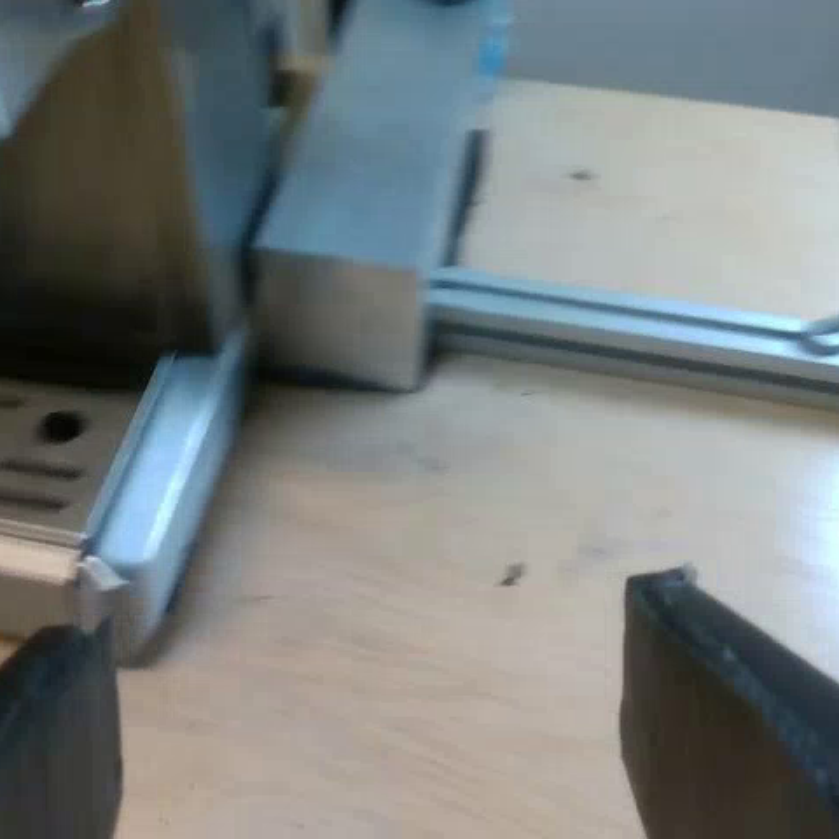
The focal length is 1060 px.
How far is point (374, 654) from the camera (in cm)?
43.0
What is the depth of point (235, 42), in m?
0.445
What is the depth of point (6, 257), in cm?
44.3
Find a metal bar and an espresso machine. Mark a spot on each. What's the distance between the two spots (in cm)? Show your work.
Metal bar: at (672, 341), depth ~ 50.6 cm
Espresso machine: at (16, 184), depth ~ 41.0 cm
Gap across the image ~ 28.5 cm
Depth gap = 50.6 - 41.0 = 9.6 cm
Straight-line distance = sqrt(gap across the image**2 + depth gap**2) = sqrt(28.5**2 + 9.6**2) = 30.1 cm
